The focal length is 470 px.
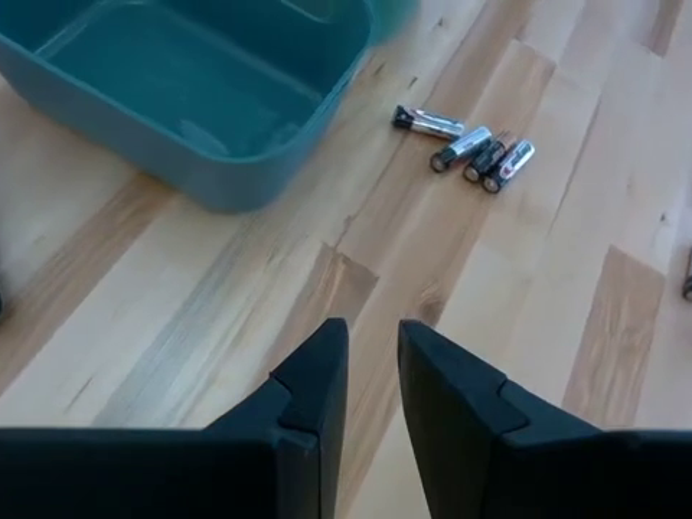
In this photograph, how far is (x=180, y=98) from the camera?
0.30 m

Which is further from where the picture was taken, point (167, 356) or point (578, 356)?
point (578, 356)

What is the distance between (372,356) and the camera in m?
0.26

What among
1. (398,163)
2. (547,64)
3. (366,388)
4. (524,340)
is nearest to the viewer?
(366,388)

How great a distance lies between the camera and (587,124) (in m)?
0.38

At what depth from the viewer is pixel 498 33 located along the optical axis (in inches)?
15.77

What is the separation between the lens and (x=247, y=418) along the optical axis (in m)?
0.06

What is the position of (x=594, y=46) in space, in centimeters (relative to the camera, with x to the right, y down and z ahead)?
(22.0, -18.9, 42.1)

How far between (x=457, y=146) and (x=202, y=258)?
18.5 centimetres

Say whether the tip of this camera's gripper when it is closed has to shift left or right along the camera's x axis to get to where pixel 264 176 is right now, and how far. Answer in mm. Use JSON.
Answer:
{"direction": "left", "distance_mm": 47}

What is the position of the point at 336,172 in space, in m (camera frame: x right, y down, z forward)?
(-0.007, -0.057, 0.308)

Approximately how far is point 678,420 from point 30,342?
0.37m

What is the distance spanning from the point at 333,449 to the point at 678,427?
11.97 inches

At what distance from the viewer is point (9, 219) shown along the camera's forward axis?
24.8 centimetres

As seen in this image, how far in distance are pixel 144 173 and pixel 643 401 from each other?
13.21 inches

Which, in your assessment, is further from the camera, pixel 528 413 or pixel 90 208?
pixel 90 208

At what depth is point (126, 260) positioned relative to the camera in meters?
0.25

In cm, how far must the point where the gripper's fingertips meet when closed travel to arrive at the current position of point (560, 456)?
6.7

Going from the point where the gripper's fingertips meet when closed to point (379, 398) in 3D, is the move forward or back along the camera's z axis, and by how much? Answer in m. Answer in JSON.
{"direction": "forward", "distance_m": 0.146}

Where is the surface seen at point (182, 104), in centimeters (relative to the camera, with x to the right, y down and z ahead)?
(-10.6, -10.0, 29.8)

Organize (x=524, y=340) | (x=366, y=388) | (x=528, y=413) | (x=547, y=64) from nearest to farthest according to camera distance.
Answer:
(x=528, y=413) < (x=366, y=388) < (x=524, y=340) < (x=547, y=64)

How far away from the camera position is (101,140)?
26.4cm

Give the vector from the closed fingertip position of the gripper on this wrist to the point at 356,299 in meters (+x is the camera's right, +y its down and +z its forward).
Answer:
(-0.001, 0.003, 0.166)

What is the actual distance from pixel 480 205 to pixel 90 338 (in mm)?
253

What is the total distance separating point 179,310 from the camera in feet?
0.82

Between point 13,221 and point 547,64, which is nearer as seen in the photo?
point 13,221

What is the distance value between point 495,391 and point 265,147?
0.26 meters
